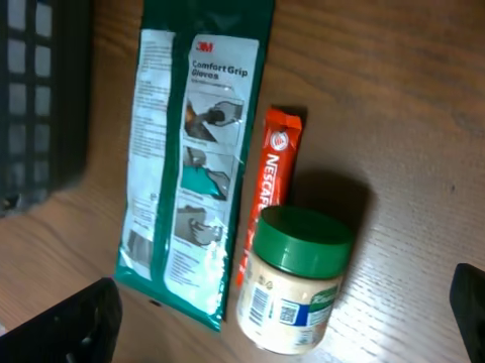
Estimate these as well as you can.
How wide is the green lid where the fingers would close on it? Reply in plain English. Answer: Best guess: 61 mm.
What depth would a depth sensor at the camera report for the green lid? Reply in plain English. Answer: I'd estimate 195 mm.
